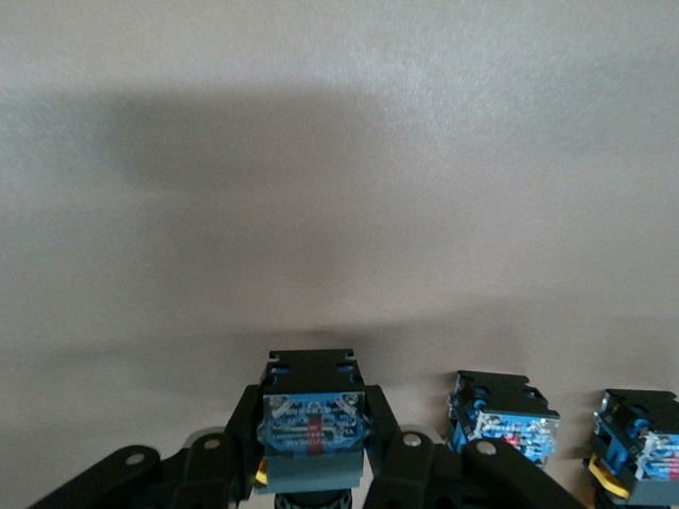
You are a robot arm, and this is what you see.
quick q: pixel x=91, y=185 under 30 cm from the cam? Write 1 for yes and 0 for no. 1
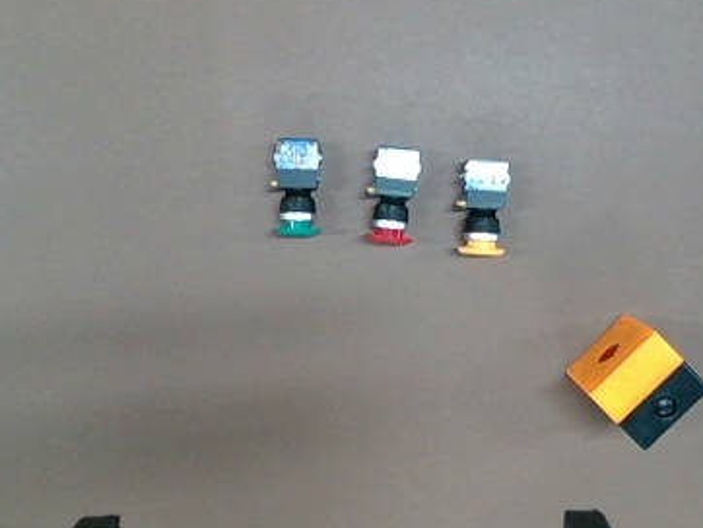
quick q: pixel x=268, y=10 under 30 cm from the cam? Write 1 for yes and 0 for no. 0
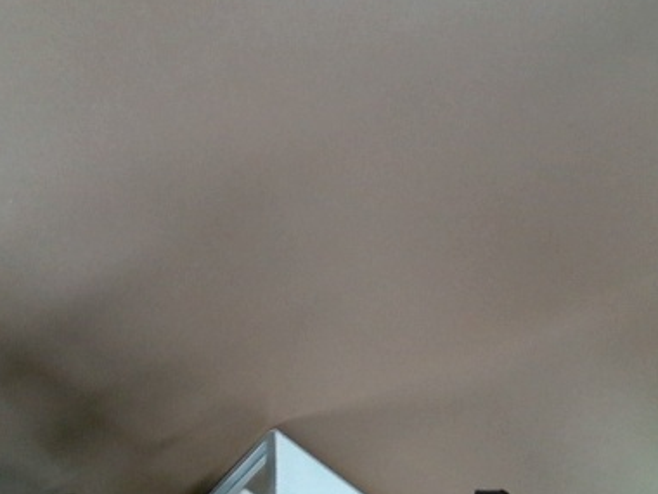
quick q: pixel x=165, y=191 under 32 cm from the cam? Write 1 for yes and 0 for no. 0
